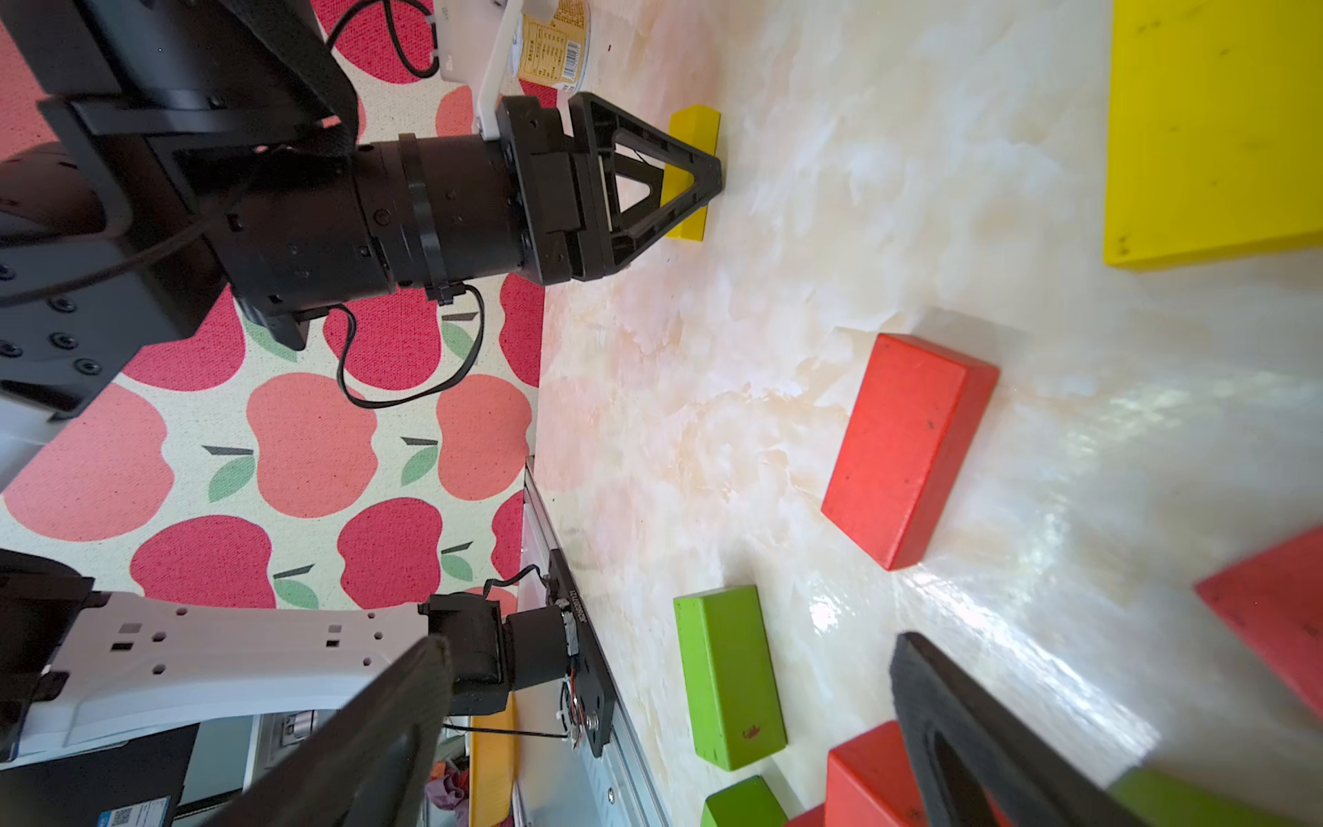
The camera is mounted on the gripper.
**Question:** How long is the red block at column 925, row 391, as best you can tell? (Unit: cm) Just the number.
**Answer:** 6.0

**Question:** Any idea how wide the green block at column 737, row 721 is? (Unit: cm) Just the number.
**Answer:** 3.8

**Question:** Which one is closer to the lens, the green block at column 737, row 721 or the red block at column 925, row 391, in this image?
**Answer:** red block

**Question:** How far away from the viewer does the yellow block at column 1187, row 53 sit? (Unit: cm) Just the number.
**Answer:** 8.2

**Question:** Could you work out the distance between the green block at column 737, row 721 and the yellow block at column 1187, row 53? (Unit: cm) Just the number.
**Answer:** 21.7

